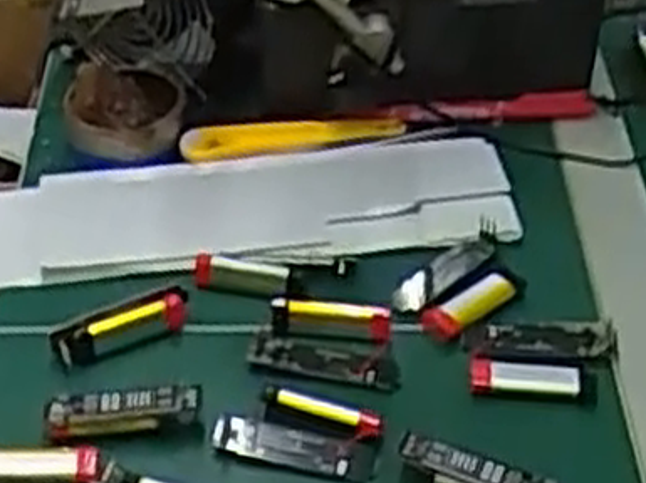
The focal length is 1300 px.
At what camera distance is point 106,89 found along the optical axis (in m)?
0.707

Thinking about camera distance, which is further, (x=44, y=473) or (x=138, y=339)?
(x=138, y=339)

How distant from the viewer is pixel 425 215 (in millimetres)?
681

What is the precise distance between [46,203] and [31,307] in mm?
87

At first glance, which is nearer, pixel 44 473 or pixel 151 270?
pixel 44 473

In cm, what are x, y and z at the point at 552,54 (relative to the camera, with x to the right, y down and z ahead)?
(13.5, -11.0, 78.2)

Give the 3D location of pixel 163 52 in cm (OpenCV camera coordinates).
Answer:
(-9.4, -11.1, 77.1)

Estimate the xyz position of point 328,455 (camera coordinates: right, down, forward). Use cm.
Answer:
(0.2, 9.2, 55.6)

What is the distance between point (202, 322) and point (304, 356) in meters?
0.056

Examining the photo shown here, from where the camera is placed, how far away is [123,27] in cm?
75.4

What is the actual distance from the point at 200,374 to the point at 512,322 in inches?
5.95

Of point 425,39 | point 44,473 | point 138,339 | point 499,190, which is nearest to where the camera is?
point 44,473

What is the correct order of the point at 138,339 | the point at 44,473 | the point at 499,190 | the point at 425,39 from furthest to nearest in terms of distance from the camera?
the point at 425,39
the point at 499,190
the point at 138,339
the point at 44,473

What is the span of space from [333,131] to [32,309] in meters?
0.200

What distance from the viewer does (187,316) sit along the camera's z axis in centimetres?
62.4

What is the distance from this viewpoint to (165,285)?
0.638m

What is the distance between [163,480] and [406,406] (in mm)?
117

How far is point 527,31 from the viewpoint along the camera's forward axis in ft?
2.506

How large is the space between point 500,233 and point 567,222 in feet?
0.131

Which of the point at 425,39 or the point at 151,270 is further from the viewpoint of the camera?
the point at 425,39

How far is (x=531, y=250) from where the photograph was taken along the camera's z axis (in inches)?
26.07

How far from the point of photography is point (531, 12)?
74.8 centimetres

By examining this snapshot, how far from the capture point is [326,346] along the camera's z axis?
24.06 inches
